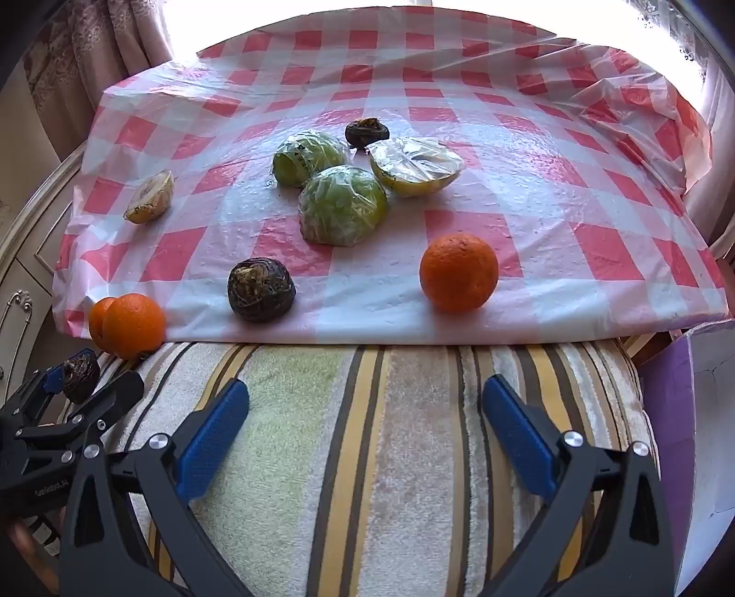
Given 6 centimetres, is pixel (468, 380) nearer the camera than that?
no
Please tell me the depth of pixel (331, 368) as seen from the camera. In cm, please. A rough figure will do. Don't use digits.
twelve centimetres
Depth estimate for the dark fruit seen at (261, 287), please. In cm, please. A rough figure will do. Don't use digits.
fourteen centimetres
